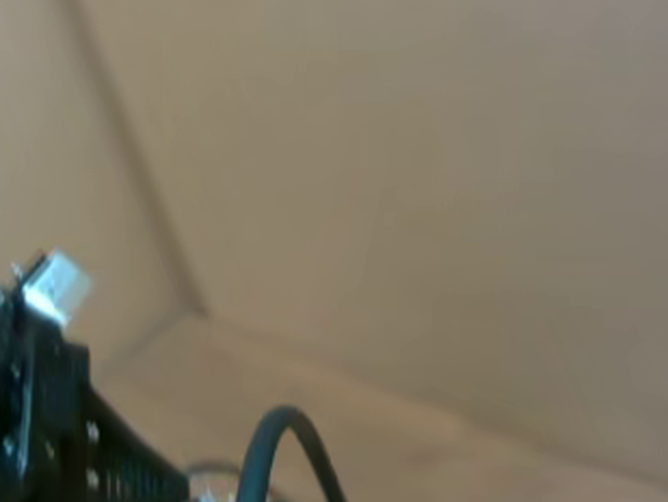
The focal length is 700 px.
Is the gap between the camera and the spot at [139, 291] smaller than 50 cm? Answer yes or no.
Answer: no
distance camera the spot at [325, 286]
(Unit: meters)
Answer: It's 0.793 m away.
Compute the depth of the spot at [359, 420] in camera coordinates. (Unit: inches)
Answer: That's 31.1 in.
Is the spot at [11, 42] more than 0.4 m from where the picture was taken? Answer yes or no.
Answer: yes
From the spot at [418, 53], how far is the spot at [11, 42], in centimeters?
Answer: About 58.6 cm.
